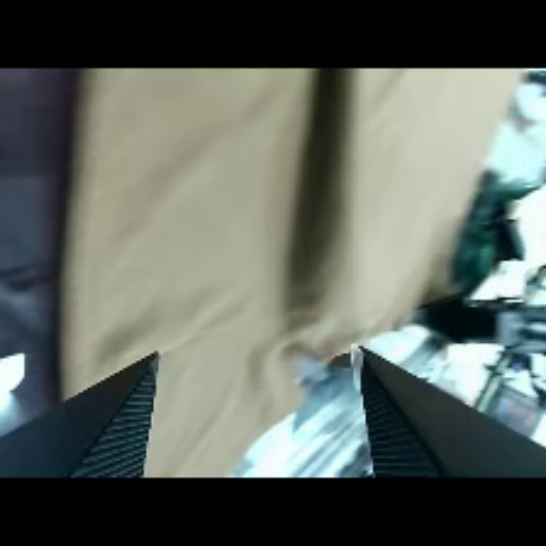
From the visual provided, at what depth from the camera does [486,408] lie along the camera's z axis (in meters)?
3.187

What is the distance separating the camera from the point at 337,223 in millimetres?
424

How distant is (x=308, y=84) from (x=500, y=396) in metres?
3.208

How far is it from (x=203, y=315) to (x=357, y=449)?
19.29 inches

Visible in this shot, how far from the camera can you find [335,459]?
68.5 cm

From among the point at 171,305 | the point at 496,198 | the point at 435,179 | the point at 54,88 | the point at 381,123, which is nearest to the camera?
the point at 54,88

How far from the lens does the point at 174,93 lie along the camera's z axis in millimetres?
237

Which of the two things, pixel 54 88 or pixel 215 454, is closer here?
pixel 54 88

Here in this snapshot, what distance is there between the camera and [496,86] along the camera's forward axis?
596mm

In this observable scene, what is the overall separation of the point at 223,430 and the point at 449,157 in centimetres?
35.1

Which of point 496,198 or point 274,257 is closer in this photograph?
point 274,257

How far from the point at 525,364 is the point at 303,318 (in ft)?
9.683

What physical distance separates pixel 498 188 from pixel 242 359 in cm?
57.5

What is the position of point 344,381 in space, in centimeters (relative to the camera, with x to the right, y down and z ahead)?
(9.9, 10.9, 64.0)

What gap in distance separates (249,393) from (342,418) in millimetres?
295

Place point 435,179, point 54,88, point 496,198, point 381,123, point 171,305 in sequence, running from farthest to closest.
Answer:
point 496,198
point 435,179
point 381,123
point 171,305
point 54,88

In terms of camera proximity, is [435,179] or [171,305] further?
[435,179]

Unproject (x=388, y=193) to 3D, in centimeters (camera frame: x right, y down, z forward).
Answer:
(11.1, -7.3, 48.5)

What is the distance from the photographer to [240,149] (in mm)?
290

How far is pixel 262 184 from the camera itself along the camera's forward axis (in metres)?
0.320

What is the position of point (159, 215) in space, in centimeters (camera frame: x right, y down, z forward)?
(-4.2, -3.0, 26.2)

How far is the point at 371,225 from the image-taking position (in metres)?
0.485

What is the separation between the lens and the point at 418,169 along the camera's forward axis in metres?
0.518
